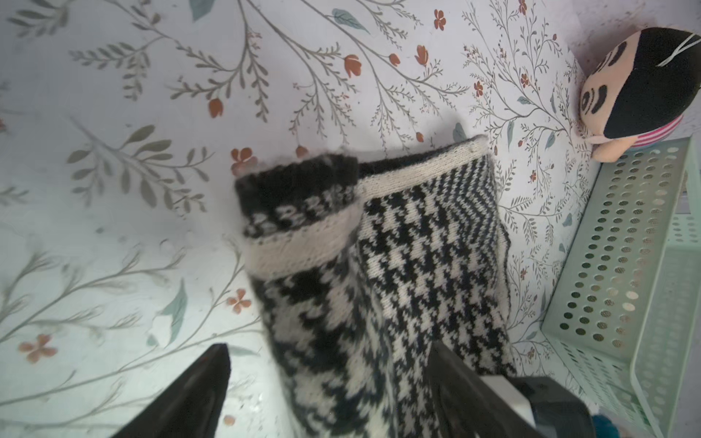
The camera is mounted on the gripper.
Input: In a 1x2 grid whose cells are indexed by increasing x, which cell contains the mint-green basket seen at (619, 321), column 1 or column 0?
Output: Column 1.
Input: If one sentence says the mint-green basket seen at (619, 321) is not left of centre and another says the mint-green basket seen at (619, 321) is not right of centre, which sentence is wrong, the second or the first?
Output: The second.
